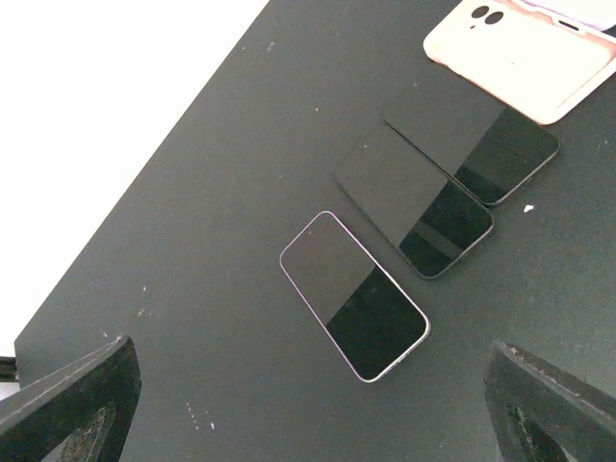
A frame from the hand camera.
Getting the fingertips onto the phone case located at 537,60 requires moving 18.1 cm right, 6.7 cm up and 26.5 cm forward.
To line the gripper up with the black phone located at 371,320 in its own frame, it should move 4.7 cm right and 12.3 cm down.
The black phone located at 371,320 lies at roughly 30.4 cm from the camera.
